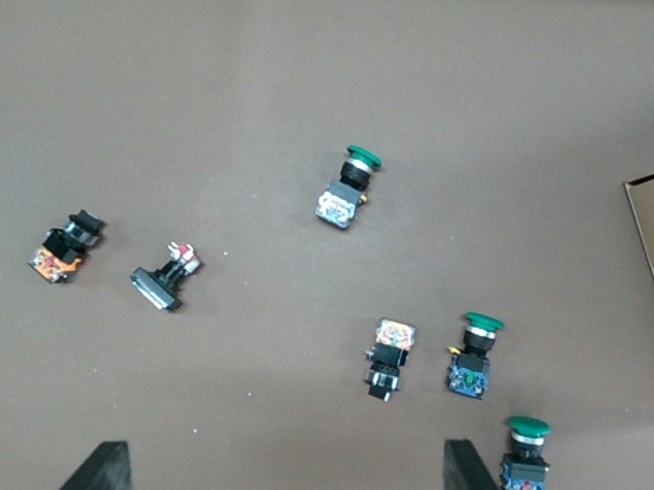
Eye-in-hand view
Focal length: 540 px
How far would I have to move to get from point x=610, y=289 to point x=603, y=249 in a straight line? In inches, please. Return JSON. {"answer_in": 1.6}
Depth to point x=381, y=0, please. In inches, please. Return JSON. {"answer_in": 22.4}
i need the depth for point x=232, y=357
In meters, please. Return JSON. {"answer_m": 0.543}
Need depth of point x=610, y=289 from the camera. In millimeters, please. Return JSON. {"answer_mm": 532}
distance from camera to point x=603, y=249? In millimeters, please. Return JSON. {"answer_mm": 536}
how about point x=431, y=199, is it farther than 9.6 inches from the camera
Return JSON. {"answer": true}
